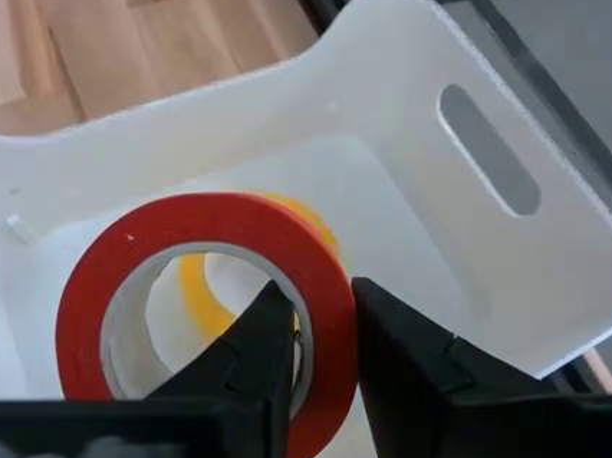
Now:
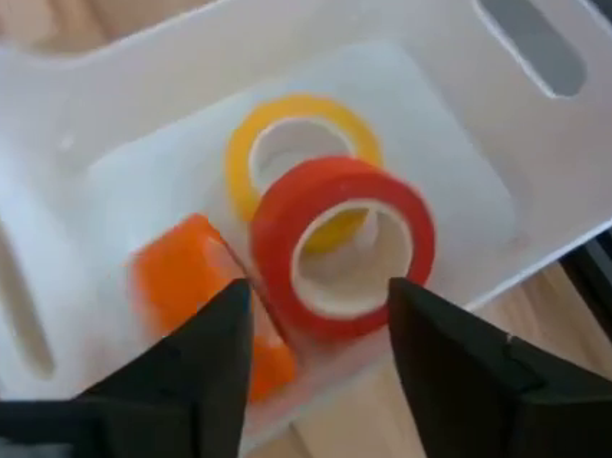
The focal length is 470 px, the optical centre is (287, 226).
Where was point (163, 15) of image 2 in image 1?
[134, 91]
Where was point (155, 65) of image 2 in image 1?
[118, 147]
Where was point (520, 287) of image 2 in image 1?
hidden
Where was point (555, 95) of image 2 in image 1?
[512, 213]
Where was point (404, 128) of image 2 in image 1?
[366, 226]
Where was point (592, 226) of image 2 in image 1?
[548, 360]
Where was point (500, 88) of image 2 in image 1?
[461, 198]
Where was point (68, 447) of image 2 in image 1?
on the gripper
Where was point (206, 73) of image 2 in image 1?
[170, 158]
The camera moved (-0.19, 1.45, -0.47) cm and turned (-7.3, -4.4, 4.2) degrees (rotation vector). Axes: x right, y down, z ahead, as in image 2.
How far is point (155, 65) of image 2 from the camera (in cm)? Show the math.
Same point in image 1: (118, 147)
Lens distortion: small
Corrected for the turn = (118, 147) rotated by (7.3, 4.4, -4.2) degrees = (146, 98)
Shift in y = 98 - 65 = 33 px
Pixels from centre = 98 - 226 = -128 px
Depth = (focal length · move down - pixels from centre · move ahead) / shift = (470 · 1.45 - (-128) · (-0.47)) / 33 = (681.5 - 60.16) / 33 = 621.34 / 33 = 18.8 cm
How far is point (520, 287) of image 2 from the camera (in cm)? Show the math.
Same point in image 1: hidden, so can't triangulate
Estimated depth ≈ 19.6 cm
